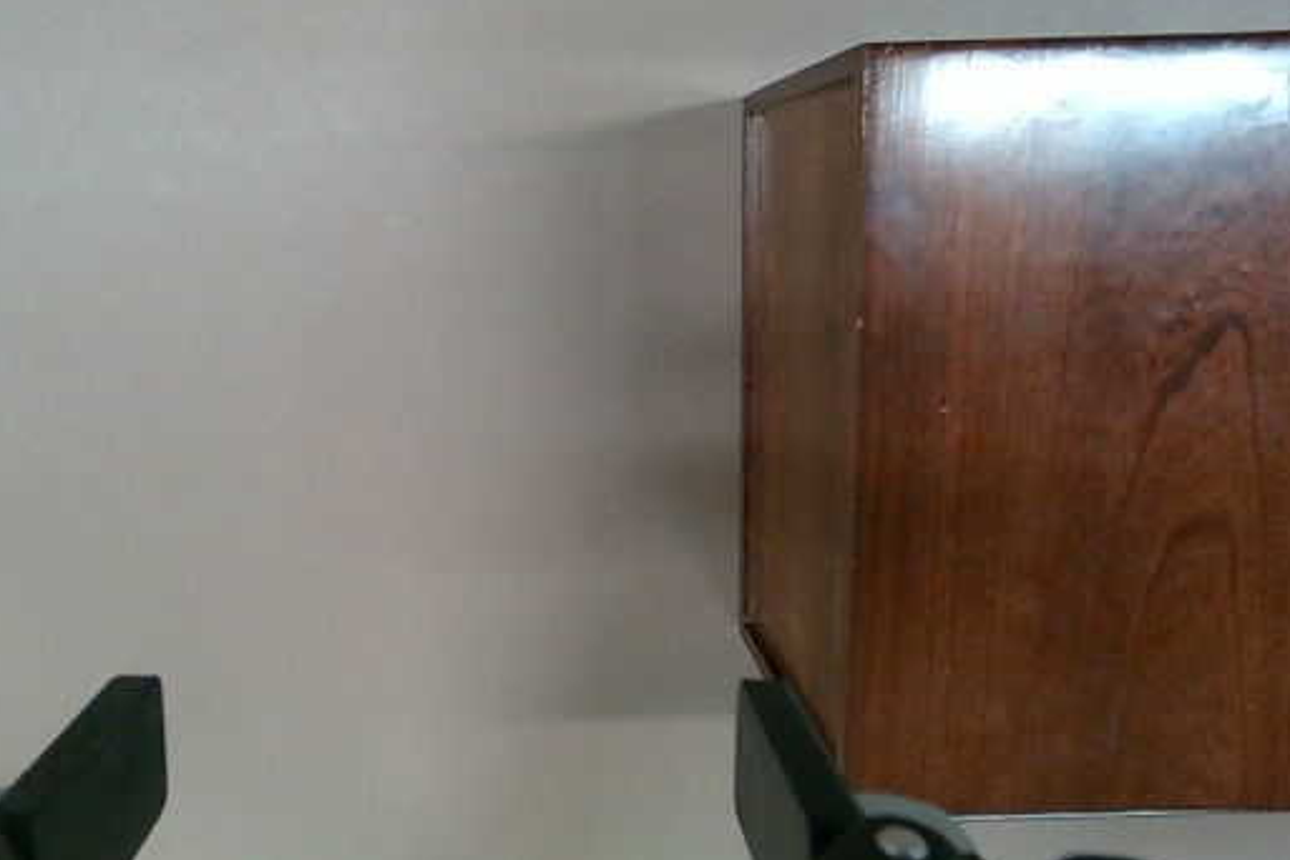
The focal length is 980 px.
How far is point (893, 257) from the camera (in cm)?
40.1
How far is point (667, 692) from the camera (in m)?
0.659
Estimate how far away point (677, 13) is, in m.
0.590
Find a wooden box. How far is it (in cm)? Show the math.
Location: (1024, 252)
Edge pixels: (1024, 44), (1024, 810)
Apparent size = 810 − 44 = 766 px
True size ≈ 33.7 cm
Distance from the camera = focal length × true size ÷ apparent size = 980 × 33.7 ÷ 766 = 43.1 cm
